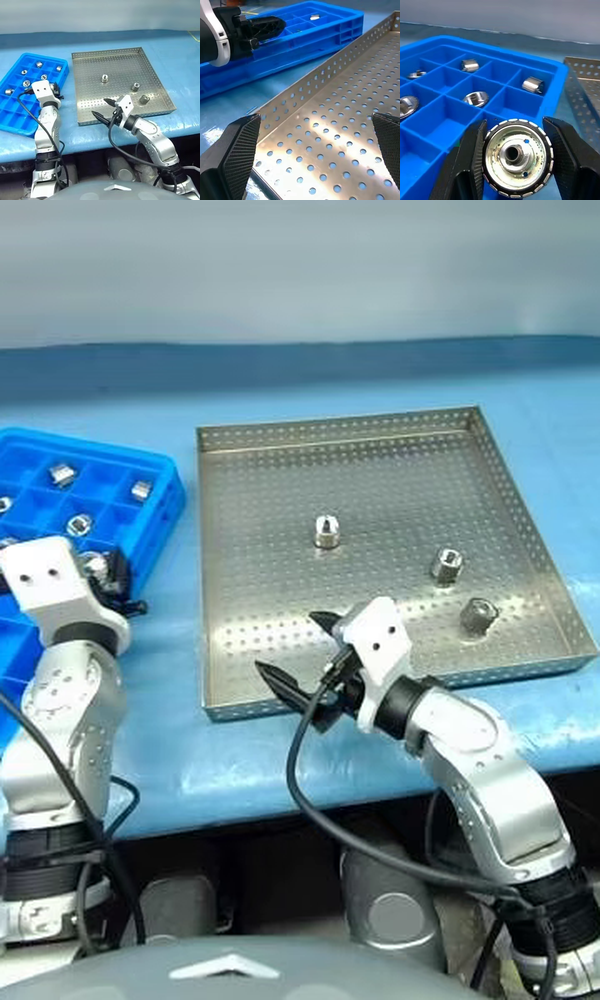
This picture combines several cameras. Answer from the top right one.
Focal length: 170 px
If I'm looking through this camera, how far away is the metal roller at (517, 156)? ~8.4 centimetres
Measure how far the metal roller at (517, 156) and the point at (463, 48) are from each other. ~24.3 centimetres
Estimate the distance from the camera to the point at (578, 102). ~23.8 centimetres
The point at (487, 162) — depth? ~8.4 centimetres
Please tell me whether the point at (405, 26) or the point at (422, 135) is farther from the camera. The point at (405, 26)
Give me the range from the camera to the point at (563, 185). ~7.2 centimetres
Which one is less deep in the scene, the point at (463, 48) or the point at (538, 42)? The point at (463, 48)
